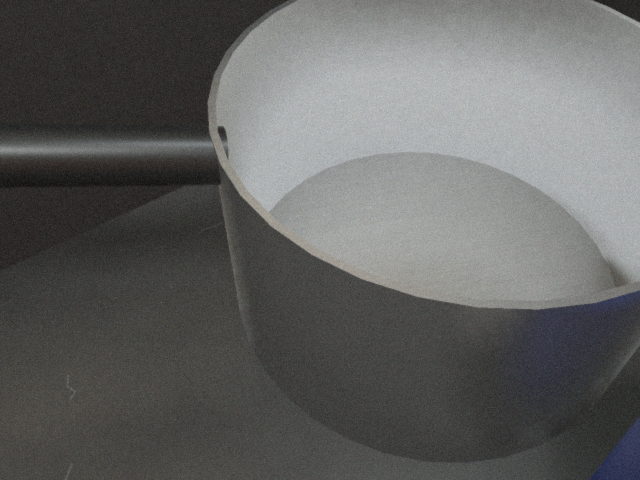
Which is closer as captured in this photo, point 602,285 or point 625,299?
point 625,299

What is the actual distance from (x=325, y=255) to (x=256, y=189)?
0.476 ft

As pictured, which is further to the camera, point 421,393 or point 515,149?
point 515,149

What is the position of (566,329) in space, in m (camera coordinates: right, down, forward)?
(0.076, 0.027, 0.208)

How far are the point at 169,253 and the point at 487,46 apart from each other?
19.7 cm

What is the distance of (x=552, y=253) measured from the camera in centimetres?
35.7

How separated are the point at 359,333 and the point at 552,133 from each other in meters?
0.20

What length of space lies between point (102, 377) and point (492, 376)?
177 mm

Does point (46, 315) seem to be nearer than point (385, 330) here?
No

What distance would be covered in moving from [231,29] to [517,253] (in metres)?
0.41

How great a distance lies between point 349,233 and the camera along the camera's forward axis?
363 millimetres

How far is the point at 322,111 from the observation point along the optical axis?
364 millimetres

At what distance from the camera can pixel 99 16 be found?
56.6 cm

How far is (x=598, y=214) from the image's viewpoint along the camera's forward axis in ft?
1.16

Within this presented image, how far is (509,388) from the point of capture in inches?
9.25

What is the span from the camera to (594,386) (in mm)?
261

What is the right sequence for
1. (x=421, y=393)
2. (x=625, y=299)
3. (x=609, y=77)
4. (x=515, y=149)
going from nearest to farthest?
(x=625, y=299), (x=421, y=393), (x=609, y=77), (x=515, y=149)

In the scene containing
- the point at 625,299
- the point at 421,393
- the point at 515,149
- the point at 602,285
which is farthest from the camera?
the point at 515,149

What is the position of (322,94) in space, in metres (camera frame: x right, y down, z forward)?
(0.001, -0.076, 0.356)

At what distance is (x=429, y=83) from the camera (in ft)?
1.22

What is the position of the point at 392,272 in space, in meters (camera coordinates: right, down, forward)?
(0.037, 0.017, 0.346)

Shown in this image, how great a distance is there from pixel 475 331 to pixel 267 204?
7.25 inches

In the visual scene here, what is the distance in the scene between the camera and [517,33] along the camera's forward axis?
33.9 centimetres
